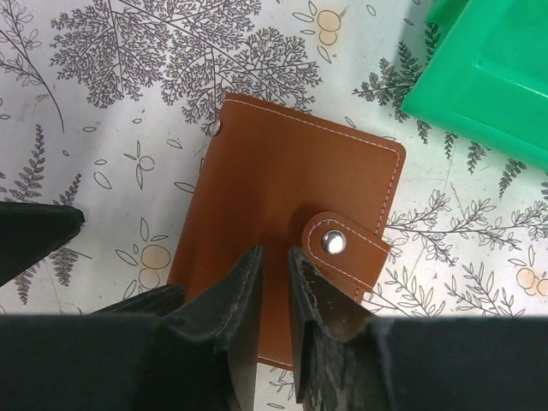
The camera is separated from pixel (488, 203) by 17.0 cm.
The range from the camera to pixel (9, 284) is 16.1 cm.
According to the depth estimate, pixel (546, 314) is 16.9 cm from the camera.
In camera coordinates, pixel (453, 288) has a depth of 16.8 cm.
